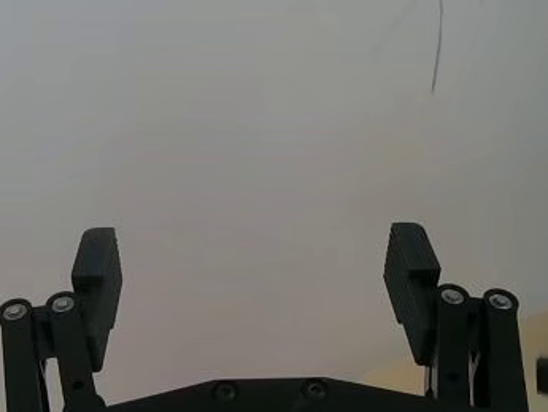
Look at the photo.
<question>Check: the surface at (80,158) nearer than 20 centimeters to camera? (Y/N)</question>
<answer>N.</answer>
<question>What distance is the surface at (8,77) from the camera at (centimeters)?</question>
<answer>40.4 centimeters.</answer>
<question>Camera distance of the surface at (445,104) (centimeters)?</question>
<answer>63.5 centimeters.</answer>
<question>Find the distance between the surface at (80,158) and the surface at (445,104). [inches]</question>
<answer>14.6 inches.</answer>
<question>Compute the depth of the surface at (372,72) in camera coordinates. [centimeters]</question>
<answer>57.9 centimeters.</answer>
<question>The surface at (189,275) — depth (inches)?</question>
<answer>20.3 inches.</answer>
